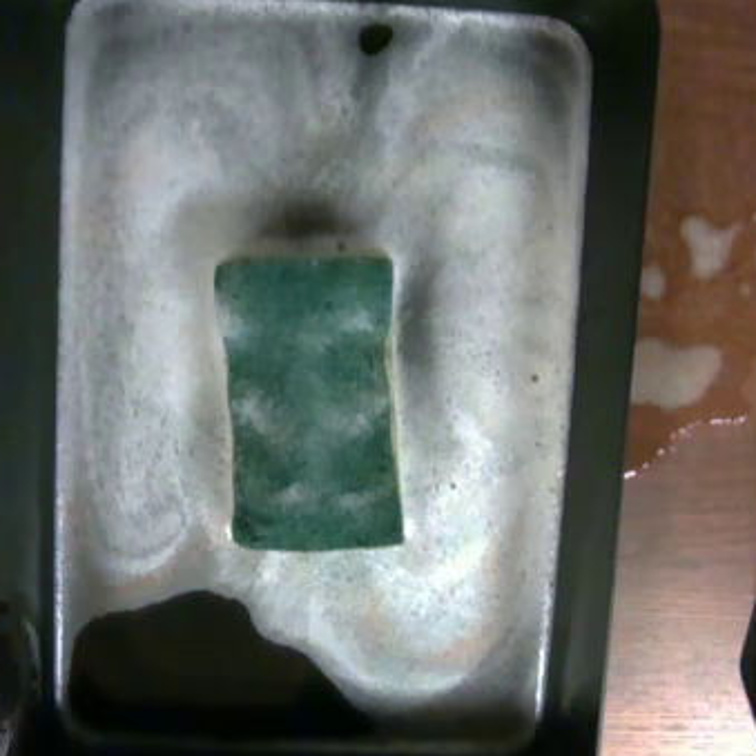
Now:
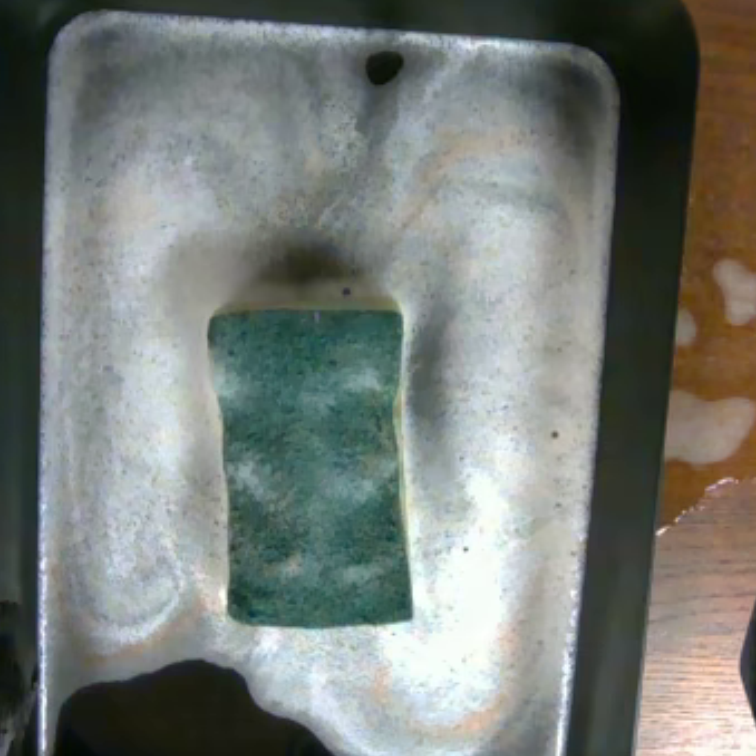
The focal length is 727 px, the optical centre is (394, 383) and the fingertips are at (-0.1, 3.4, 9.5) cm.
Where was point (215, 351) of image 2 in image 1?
[220, 295]
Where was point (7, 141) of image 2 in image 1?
[30, 104]
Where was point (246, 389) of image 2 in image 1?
[249, 329]
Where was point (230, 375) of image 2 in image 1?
[234, 317]
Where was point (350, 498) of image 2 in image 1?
[345, 431]
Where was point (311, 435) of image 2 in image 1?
[309, 372]
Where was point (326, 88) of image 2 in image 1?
[322, 58]
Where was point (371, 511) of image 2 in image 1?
[364, 444]
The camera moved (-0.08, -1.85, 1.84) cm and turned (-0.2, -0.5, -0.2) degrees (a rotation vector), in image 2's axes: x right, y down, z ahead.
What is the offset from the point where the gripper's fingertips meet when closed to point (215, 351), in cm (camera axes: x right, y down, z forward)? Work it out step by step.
Match in image 1: (220, 295)
Lens distortion: small
With the camera's turn undone = (220, 295) rotated by (0.2, 0.5, 0.2) degrees = (227, 292)
Parallax in y = 292 - 351 = -59 px
Pixels from centre = 292 - 383 = -91 px
Depth = (focal length · move down - pixels from centre · move ahead) / parallax = (727 · (-1.85) - (-91) · 1.84) / (-59) = (-1344.95 - (-167.44)) / (-59) = -1177.51 / (-59) = 20.0 cm
Right of the camera = (x - centre x) · depth / focal length = (215 - 394) · 20.0 / 727 = -4.9 cm
Down from the camera = (y - centre y) · depth / focal length = (351 - 383) · 20.0 / 727 = -0.9 cm
Offset = (right, down, depth) - fingertips = (-4.9, -0.9, 20.0) - (-0.1, 3.4, 9.5) = (-4.8, -4.3, 10.5) cm
Would the fingertips close on that exact spot? no
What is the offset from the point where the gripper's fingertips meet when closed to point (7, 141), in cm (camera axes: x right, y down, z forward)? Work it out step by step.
Match in image 1: (30, 104)
Lens distortion: small
With the camera's turn undone = (30, 104) rotated by (0.2, 0.5, 0.2) degrees = (38, 101)
Parallax in y = 101 - 141 = -40 px
Pixels from centre = 101 - 383 = -282 px
Depth = (focal length · move down - pixels from centre · move ahead) / parallax = (727 · (-1.85) - (-282) · 1.84) / (-40) = (-1344.95 - (-518.88)) / (-40) = -826.07 / (-40) = 20.7 cm
Right of the camera = (x - centre x) · depth / focal length = (7 - 394) · 20.7 / 727 = -11.0 cm
Down from the camera = (y - centre y) · depth / focal length = (141 - 383) · 20.7 / 727 = -6.9 cm
Offset = (right, down, depth) - fingertips = (-11.0, -6.9, 20.7) - (-0.1, 3.4, 9.5) = (-10.9, -10.3, 11.2) cm
Would the fingertips close on that exact spot? no
